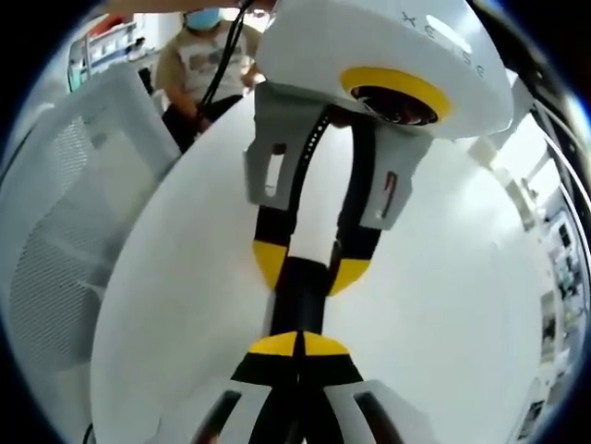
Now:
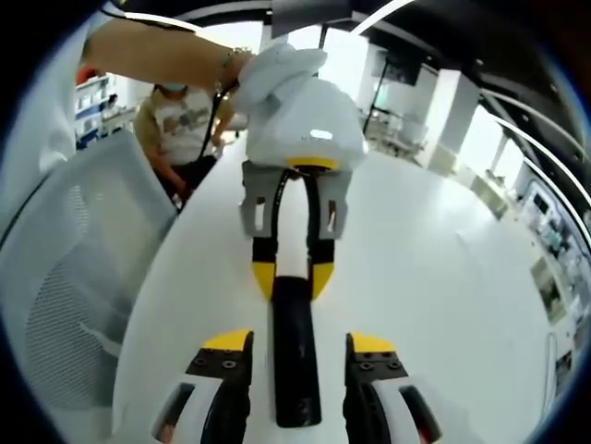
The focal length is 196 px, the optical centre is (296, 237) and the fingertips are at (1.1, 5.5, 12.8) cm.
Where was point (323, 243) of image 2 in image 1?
[364, 232]
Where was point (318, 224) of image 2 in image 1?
[363, 201]
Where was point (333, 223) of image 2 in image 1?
[385, 208]
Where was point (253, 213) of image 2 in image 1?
[265, 167]
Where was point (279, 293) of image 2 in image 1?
[286, 285]
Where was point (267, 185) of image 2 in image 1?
[293, 127]
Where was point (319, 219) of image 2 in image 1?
[366, 195]
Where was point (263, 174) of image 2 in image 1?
[289, 108]
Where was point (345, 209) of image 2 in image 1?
[408, 191]
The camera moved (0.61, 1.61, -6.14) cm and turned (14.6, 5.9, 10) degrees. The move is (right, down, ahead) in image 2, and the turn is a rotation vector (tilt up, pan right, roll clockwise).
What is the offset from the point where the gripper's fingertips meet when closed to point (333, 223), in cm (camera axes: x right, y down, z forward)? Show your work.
Same point in image 1: (385, 208)
Lens distortion: too large to triangulate
Depth by eye ≈ 17.0 cm
Right of the camera = (x − centre x) × depth ÷ focal length = (333 − 296) × 17.0 ÷ 196 = 3.2 cm
Down from the camera = (y − centre y) × depth ÷ focal length = (223 − 237) × 17.0 ÷ 196 = -1.2 cm
Offset = (right, down, depth) − fingertips = (3.2, -1.2, 17.0) − (1.1, 5.5, 12.8) = (2.1, -6.7, 4.2) cm
Between the fingers? no
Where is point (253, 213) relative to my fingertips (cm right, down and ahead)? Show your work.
Same point in image 1: (265, 167)
Lens distortion: small
Without the rotation = (265, 167) rotated by (-14.6, -5.9, -10) degrees = (239, 226)
Shift in x = 239 − 253 = -14 px
Pixels from centre = 239 − 296 = -57 px
Depth = (focal length × move right − pixels from centre × move ahead) ÷ shift = (196 × 0.61 − (-57) × (-6.14)) ÷ (-14) = (119.56 − 349.98) ÷ (-14) = -230.42 ÷ (-14) = 16.5 cm
Right of the camera = (x − centre x) × depth ÷ focal length = (253 − 296) × 16.5 ÷ 196 = -3.6 cm
Down from the camera = (y − centre y) × depth ÷ focal length = (213 − 237) × 16.5 ÷ 196 = -2.0 cm
Offset = (right, down, depth) − fingertips = (-3.6, -2.0, 16.5) − (1.1, 5.5, 12.8) = (-4.7, -7.5, 3.7) cm
Between the fingers? no
